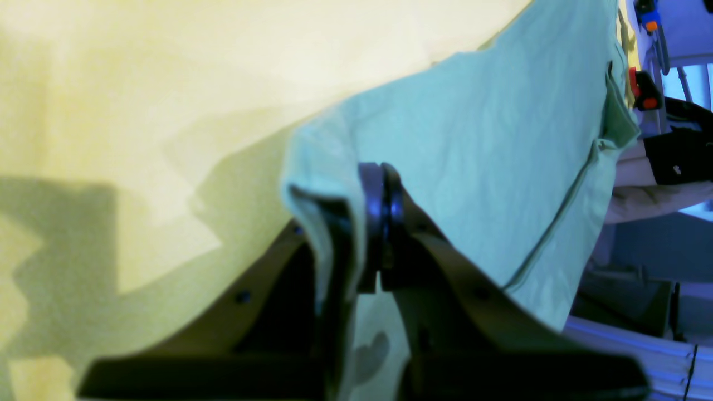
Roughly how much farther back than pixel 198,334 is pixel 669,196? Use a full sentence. The range offset of pixel 669,196 beyond pixel 198,334 is 1009 mm.
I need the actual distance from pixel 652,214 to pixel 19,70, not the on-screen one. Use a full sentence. A straight line from pixel 652,214 to pixel 19,70 would be 1571 mm long.
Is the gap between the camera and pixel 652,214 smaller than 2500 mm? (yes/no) Yes.
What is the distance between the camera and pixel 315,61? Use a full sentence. From the lens, pixel 315,61 is about 133 mm away.
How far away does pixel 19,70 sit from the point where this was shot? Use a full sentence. From the viewpoint of this photo, pixel 19,70 is 78 mm away.
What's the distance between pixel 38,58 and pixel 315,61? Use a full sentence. As the crow flies, pixel 38,58 to pixel 315,61 is 89 mm.
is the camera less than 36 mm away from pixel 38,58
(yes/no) No.
